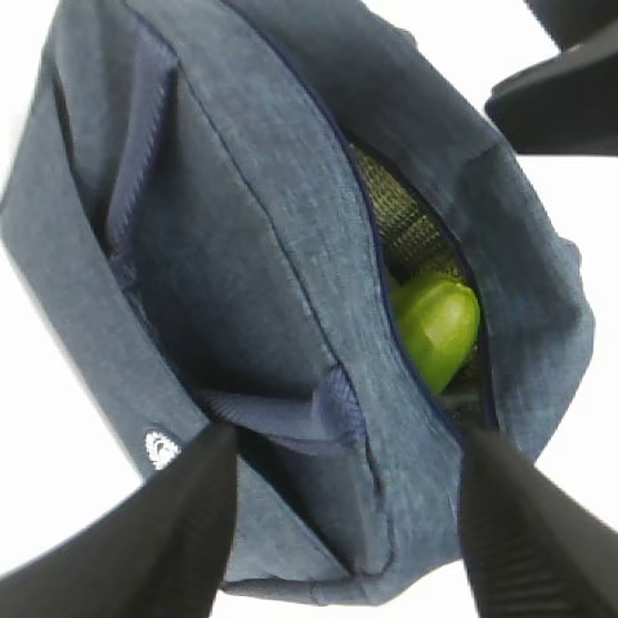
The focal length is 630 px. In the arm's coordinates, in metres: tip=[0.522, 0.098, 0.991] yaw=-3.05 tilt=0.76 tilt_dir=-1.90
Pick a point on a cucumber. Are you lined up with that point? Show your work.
Cucumber: pixel (440, 328)
Going straight down, the gripper lands at: (253, 467)
Gap right in the image ≈ 0.060 m
Gap up in the image ≈ 0.046 m
Image right, in the arm's axes = (cos(yaw), sin(yaw)) = (cos(-3.05), sin(-3.05)) = (-0.996, -0.091)
Image up, in the arm's axes = (-sin(yaw), cos(yaw)) = (0.091, -0.996)
Move = gap right × image right + gap up × image up = 0.060 × (-0.996, -0.091) + 0.046 × (0.091, -0.996) = (-0.056, -0.051) m
New position = tip + move = (0.522, 0.098) + (-0.056, -0.051) = (0.466, 0.047) m
Distance to move = √((-0.056)² + (-0.051)²) = 0.076 m
Lined up (within 0.02 m)? 0.076 ≥ 0.02, so no
